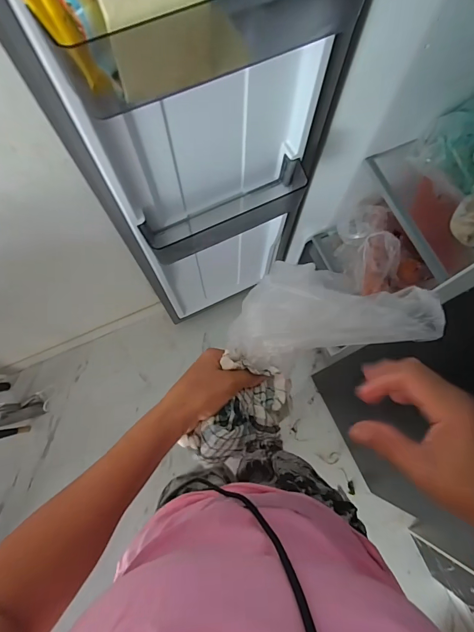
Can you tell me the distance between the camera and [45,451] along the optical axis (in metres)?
1.203

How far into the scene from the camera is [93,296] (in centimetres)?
125.4

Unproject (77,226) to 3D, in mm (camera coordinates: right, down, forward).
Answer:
(-501, -282, 1146)

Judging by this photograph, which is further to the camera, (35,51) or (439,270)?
(439,270)

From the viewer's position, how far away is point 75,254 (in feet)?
3.884

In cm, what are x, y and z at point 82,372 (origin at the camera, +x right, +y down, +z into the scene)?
(-53.7, 19.8, 127.3)

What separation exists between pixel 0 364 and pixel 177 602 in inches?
49.72

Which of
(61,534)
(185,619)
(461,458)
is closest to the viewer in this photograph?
(185,619)

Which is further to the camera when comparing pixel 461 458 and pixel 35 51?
pixel 35 51

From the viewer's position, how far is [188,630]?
7.51 inches

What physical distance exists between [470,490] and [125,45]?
16.57 inches

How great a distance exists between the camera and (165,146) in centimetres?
52.8

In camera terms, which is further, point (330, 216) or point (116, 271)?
point (116, 271)

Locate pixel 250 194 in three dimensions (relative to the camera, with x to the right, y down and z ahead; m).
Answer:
(0.027, -0.245, 0.737)

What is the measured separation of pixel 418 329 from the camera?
32.8cm

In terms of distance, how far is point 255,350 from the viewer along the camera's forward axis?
14.54 inches

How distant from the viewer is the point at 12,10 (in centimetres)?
29.3

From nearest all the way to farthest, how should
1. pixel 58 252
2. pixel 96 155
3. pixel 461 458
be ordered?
pixel 461 458, pixel 96 155, pixel 58 252

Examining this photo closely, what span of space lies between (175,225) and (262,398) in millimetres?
431

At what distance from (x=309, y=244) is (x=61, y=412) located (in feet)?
3.237

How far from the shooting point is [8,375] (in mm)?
1259

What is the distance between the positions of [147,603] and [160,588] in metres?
0.016

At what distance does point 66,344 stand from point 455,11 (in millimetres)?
1280
